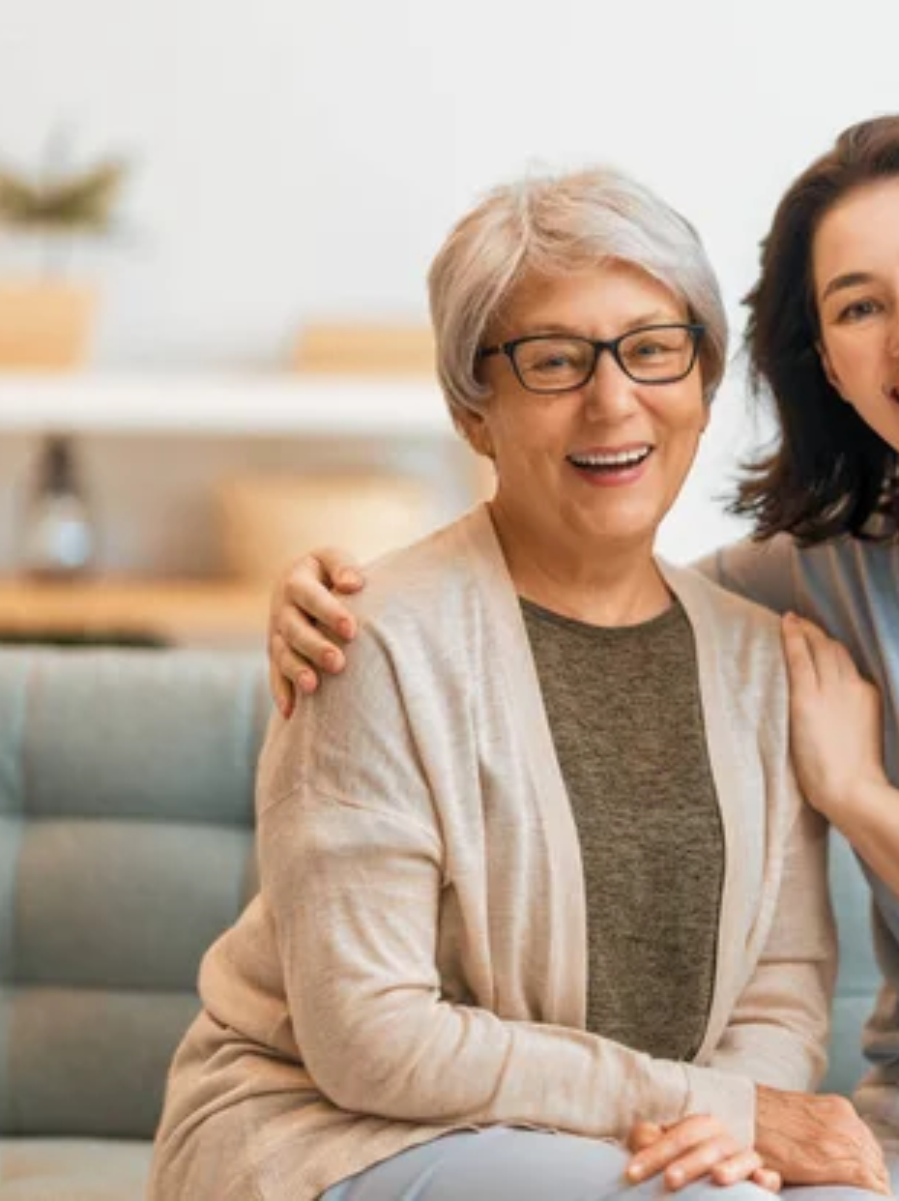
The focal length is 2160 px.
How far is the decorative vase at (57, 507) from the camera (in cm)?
440.2
